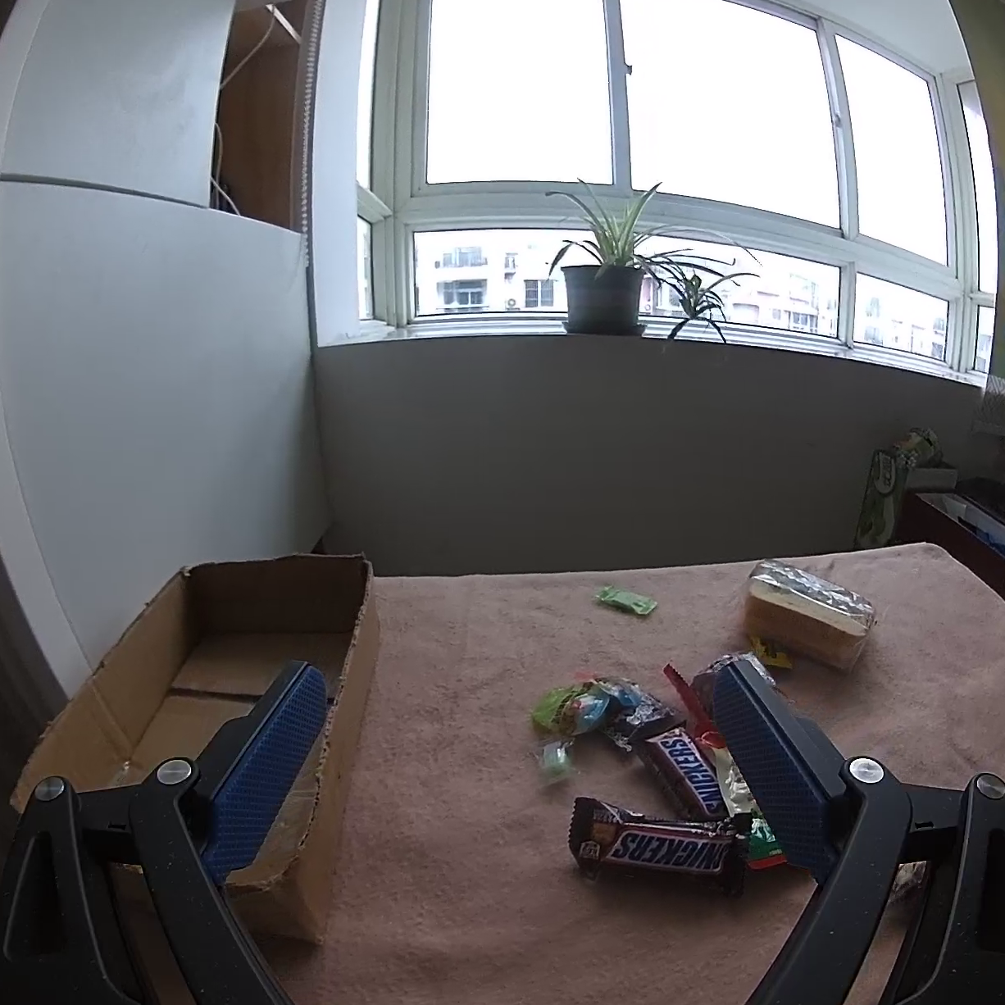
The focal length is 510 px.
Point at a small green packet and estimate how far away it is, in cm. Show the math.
Position in the image: (625, 600)
Opposite edges: (596, 591), (653, 611)
Apparent size = √((653 - 596)² + (611 - 591)²) = 60 px
Actual size ≈ 5.2 cm
Depth = focal length · actual size / apparent size = 510 · 5.2 / 60 = 44.2 cm
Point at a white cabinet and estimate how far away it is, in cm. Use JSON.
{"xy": [143, 372], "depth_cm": 34.6}
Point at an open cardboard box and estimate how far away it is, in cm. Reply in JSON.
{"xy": [216, 683], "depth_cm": 30.3}
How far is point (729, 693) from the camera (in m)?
0.100
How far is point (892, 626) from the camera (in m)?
0.352
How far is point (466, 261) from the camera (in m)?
1.441
